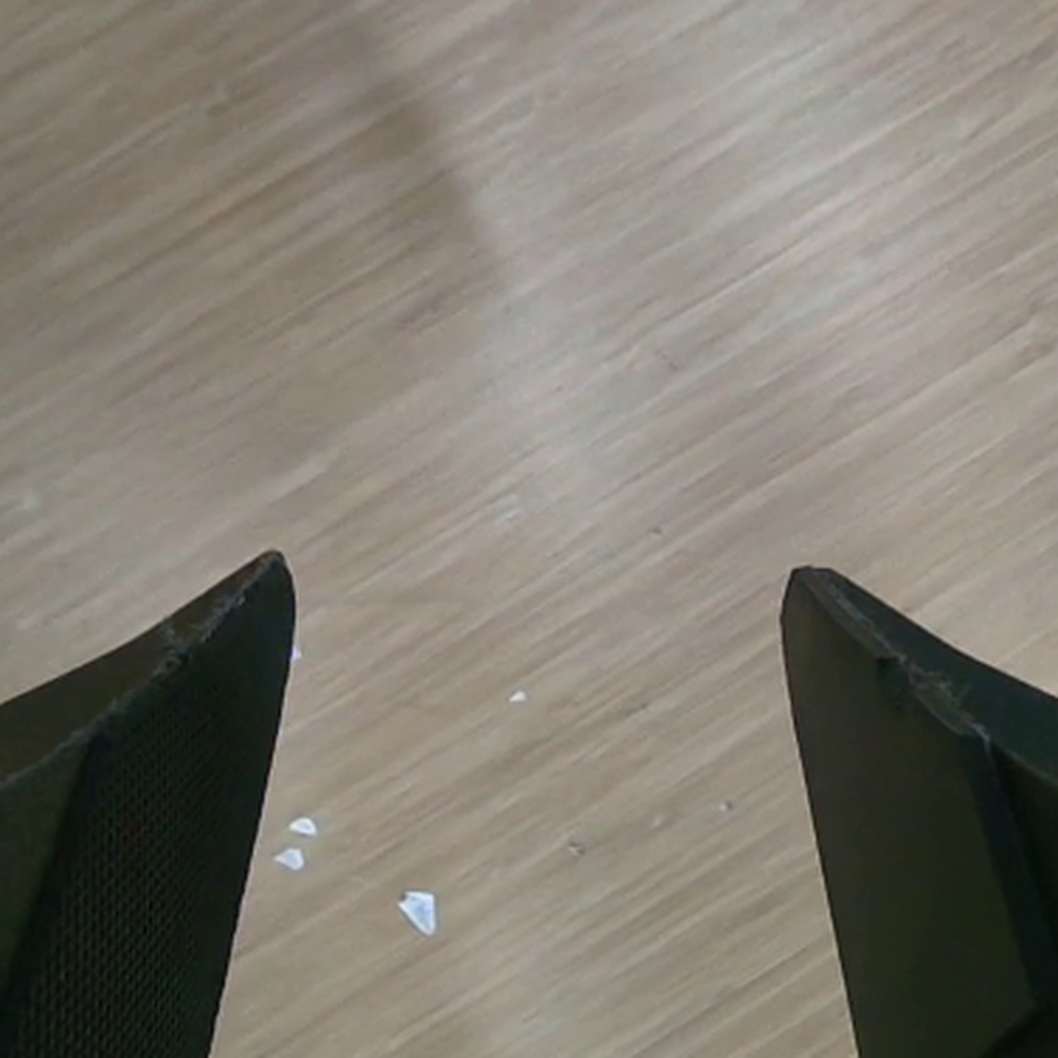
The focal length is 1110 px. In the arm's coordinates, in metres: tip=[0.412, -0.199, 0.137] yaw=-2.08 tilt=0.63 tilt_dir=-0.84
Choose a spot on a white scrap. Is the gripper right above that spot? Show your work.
White scrap: at (420, 910)
Going straight down, the gripper lands at: (432, 383)
Error right in the image ≈ -0.008 m
Error up in the image ≈ -0.153 m
Image right, in the arm's axes = (cos(yaw), sin(yaw)) = (cos(-2.08), sin(-2.08)) = (-0.487, -0.873)
Image up, in the arm's axes = (-sin(yaw), cos(yaw)) = (0.873, -0.487)
Move = error right × image right + error up × image up = -0.008 × (-0.487, -0.873) + (-0.153) × (0.873, -0.487) = (-0.130, 0.081) m
New position = tip + move = (0.412, -0.199) + (-0.130, 0.081) = (0.282, -0.118) m
Distance to move = √((-0.130)² + 0.081²) = 0.153 m
Lined up (within 0.02 m)? 0.153 ≥ 0.02, so no
